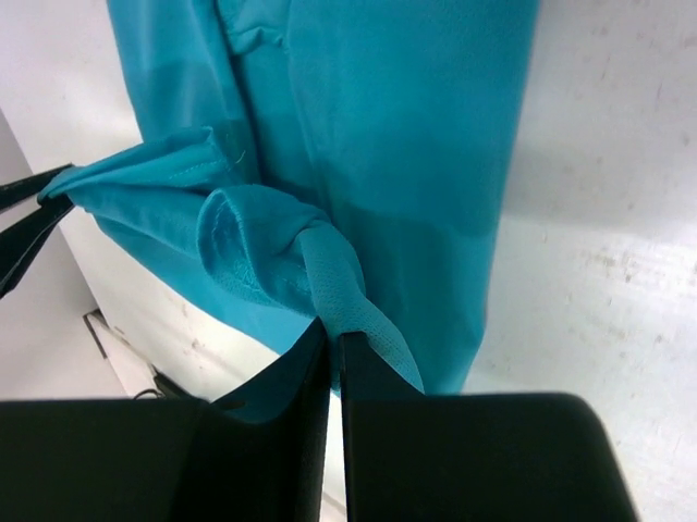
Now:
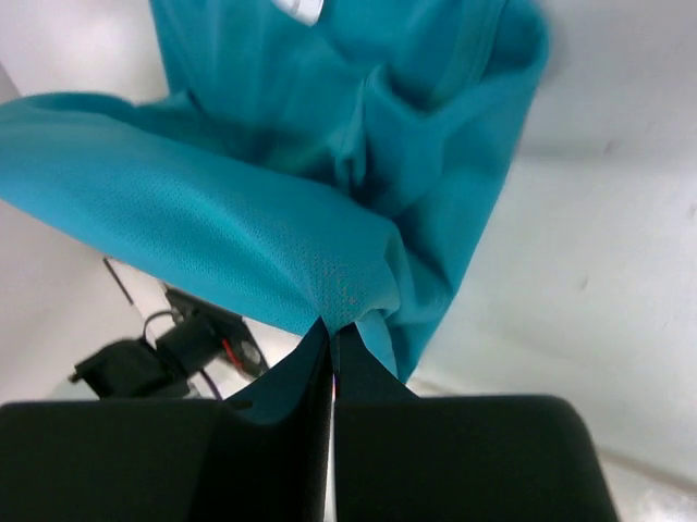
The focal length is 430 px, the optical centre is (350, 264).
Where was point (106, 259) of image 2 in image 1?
[86, 317]
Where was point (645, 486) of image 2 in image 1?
out of view
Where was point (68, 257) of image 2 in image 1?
[47, 313]
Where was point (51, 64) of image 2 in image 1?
hidden
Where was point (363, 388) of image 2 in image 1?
on the gripper
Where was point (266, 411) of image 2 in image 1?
on the gripper
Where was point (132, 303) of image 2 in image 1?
[105, 356]
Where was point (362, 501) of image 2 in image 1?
on the gripper
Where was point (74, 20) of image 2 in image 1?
hidden
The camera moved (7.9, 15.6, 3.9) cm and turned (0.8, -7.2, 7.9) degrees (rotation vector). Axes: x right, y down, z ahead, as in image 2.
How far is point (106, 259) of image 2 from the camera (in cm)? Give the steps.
Same point in image 1: (86, 317)
Lens distortion: small
Without the rotation = (86, 317) rotated by (-0.8, 7.2, -7.9) degrees = (164, 350)
Parallax in y = 350 − 259 = 91 px
Pixels from centre = 350 − 264 = 86 px
Depth = (focal length × move down − pixels from centre × move ahead) / parallax = (430 × 15.6 − 86 × 3.9) / 91 = (6708 − 335.4) / 91 = 6372.6 / 91 = 70.0 cm
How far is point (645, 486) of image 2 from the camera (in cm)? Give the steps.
Same point in image 1: out of view, so can't triangulate
Estimated depth ≈ 21.7 cm
